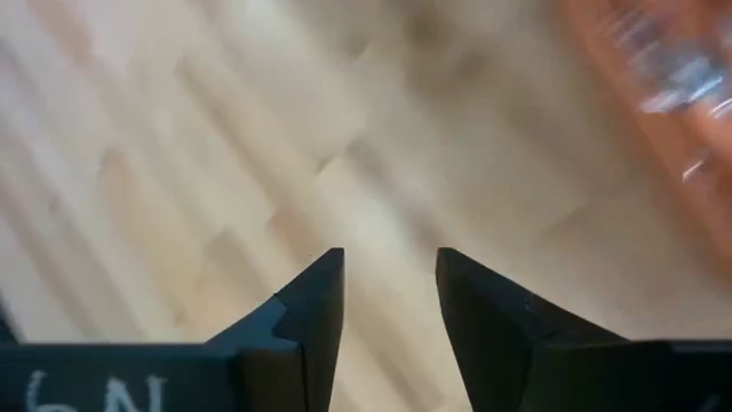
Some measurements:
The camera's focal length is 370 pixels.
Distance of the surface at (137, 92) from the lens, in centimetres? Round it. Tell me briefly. In camera coordinates, the surface at (137, 92) has a depth of 33 centimetres.
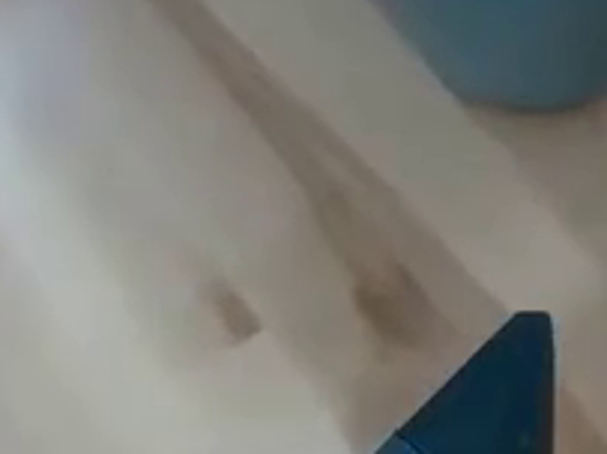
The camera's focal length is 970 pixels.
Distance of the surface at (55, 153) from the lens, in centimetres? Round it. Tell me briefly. In camera coordinates, the surface at (55, 153) has a depth of 33 centimetres.
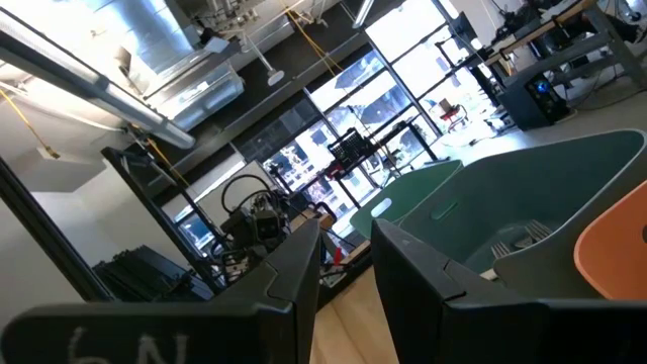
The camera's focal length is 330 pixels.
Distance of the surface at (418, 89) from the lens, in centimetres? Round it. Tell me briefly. In camera coordinates, the surface at (418, 89) has a depth of 462 centimetres.
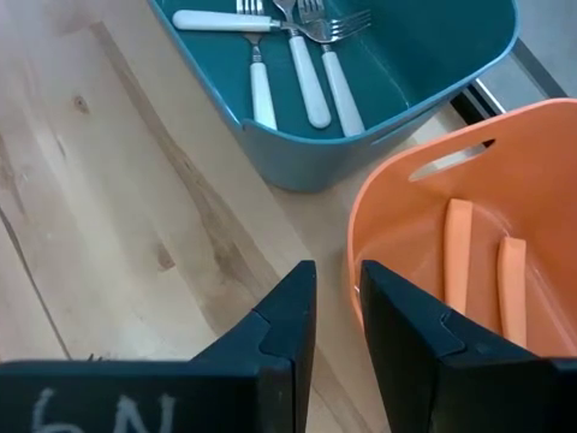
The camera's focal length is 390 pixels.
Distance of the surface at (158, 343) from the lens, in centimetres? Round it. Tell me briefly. In camera coordinates, the surface at (158, 343) has a depth of 27 centimetres.
